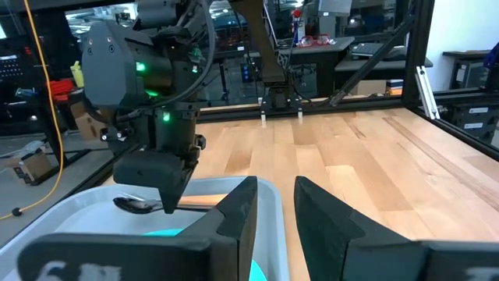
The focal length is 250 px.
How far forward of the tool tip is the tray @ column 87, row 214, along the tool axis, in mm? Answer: About 250 mm
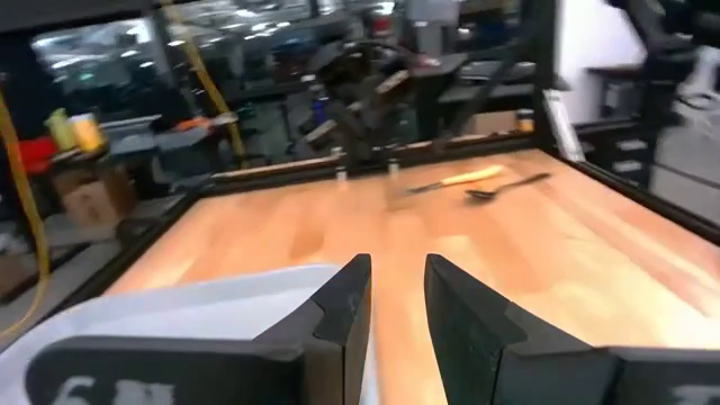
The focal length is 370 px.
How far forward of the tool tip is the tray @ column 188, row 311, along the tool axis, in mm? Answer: About 256 mm
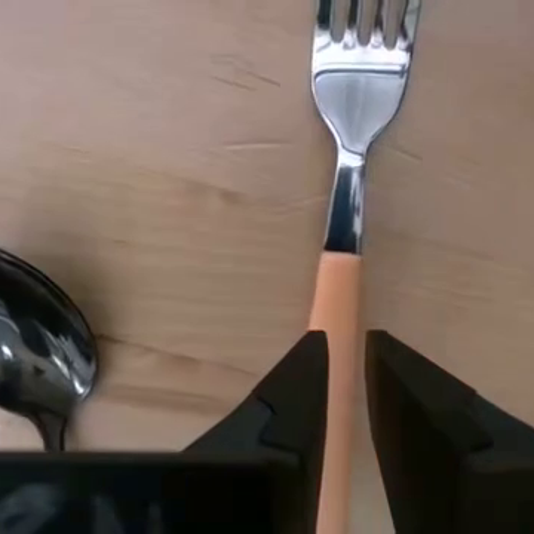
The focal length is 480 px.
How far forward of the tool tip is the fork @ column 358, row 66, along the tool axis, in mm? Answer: About 23 mm
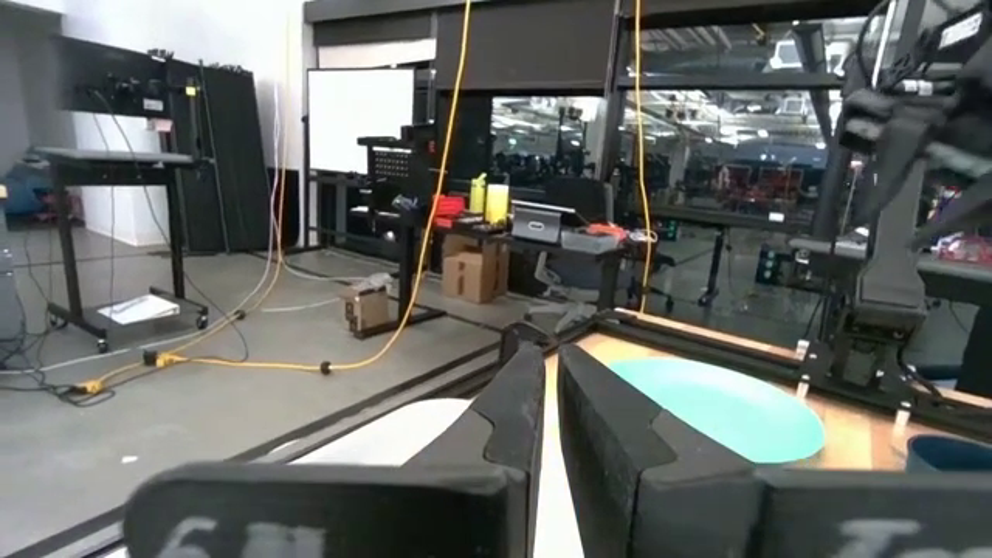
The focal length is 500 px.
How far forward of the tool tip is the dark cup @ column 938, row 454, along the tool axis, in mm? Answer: About 198 mm
